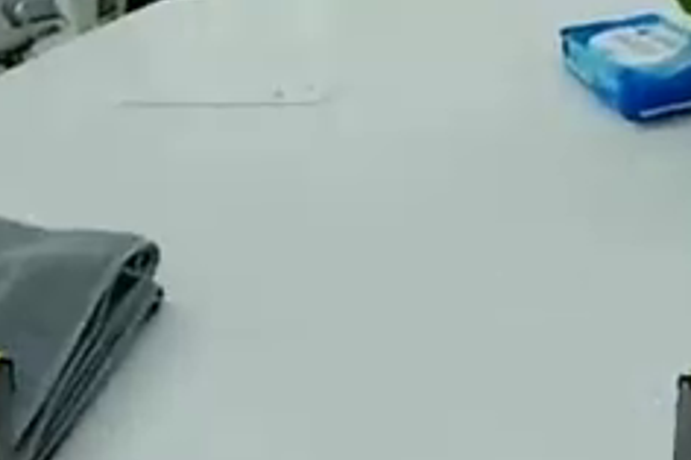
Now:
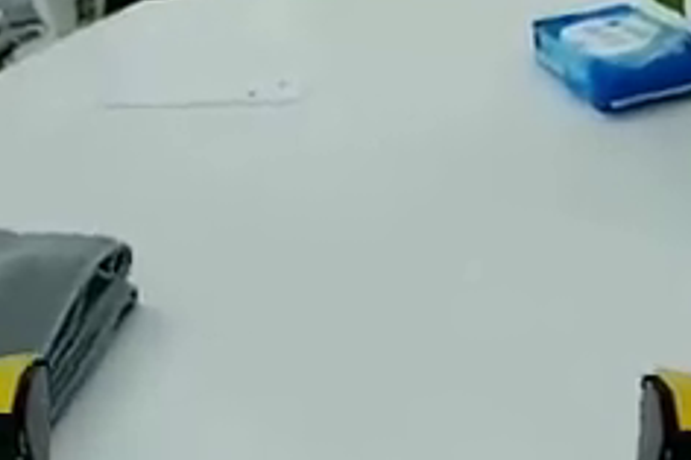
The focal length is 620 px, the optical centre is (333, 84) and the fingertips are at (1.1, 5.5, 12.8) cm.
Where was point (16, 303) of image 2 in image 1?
[40, 299]
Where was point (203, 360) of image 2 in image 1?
[225, 357]
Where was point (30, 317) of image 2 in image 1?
[55, 314]
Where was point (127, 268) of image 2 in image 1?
[153, 266]
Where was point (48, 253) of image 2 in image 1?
[73, 250]
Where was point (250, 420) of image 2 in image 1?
[276, 419]
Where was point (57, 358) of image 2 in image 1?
[82, 354]
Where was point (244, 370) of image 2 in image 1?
[271, 369]
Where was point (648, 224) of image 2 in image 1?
[677, 233]
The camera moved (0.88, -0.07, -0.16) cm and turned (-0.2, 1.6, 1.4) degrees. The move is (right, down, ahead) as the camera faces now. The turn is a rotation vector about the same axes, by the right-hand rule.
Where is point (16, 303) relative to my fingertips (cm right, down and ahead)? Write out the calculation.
In image 1: (40, 299)
Lens distortion: too large to triangulate
Depth ≈ 28.0 cm
Right of the camera ≈ -16.7 cm
Down from the camera ≈ 11.5 cm
From the fingertips = (right, down, depth) − fingertips = (-16.7, 11.5, 28.0) − (1.1, 5.5, 12.8) = (-17.8, 6.0, 15.2) cm
Is that point where the fingertips would close? no
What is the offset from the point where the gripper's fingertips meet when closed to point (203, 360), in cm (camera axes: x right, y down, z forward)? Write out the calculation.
In image 1: (225, 357)
Lens distortion: too large to triangulate
Depth ≈ 28.0 cm
Right of the camera ≈ -6.4 cm
Down from the camera ≈ 13.7 cm
From the fingertips = (right, down, depth) − fingertips = (-6.4, 13.7, 28.0) − (1.1, 5.5, 12.8) = (-7.5, 8.2, 15.2) cm
Is that point where the fingertips would close? no
